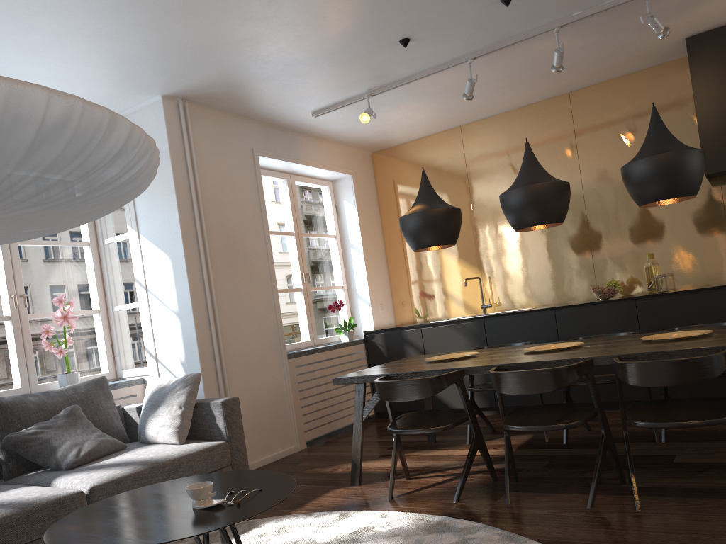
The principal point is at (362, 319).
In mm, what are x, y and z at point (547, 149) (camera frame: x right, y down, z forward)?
(1717, -1575, 5828)

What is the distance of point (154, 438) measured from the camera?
3.81 metres

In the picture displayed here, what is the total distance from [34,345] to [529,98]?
49959 millimetres

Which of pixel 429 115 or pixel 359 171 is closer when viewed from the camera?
pixel 429 115

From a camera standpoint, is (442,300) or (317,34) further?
(442,300)

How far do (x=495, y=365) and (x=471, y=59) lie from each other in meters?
2.40

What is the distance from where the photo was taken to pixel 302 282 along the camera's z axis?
19.4ft

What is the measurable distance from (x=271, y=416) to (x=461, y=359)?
179 cm

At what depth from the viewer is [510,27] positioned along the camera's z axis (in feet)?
13.6

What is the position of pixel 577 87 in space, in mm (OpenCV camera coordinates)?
(1912, -2067, 5589)

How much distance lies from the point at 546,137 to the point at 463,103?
0.88 meters

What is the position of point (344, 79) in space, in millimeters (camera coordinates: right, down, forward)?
(-139, -1771, 4632)

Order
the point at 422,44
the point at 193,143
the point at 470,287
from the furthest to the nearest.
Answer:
the point at 470,287 > the point at 193,143 > the point at 422,44

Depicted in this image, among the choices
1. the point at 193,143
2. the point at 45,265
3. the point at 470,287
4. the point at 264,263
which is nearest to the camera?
the point at 193,143

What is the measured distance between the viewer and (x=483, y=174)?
6.18 metres

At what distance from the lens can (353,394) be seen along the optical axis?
5.99m

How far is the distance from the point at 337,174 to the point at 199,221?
2124mm

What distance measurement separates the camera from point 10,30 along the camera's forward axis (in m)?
3.29

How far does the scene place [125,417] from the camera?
4.32 metres

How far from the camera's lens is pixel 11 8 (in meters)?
3.10

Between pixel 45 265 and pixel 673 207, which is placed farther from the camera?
pixel 45 265

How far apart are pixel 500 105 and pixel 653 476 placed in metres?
3.79

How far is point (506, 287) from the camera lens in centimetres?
614
